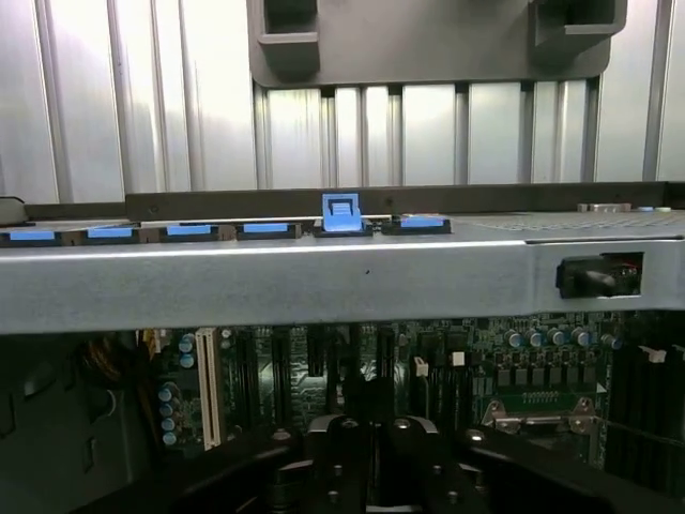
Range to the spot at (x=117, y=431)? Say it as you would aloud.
twenty-two centimetres
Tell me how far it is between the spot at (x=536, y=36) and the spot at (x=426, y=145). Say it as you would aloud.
eight centimetres
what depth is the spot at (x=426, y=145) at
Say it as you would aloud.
twenty-six centimetres
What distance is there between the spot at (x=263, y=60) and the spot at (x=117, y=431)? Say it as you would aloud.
twenty-two centimetres
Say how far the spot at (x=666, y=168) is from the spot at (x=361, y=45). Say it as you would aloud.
twenty centimetres
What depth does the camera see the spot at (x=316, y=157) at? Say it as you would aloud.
twenty-six centimetres
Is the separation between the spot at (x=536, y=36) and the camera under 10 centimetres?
no
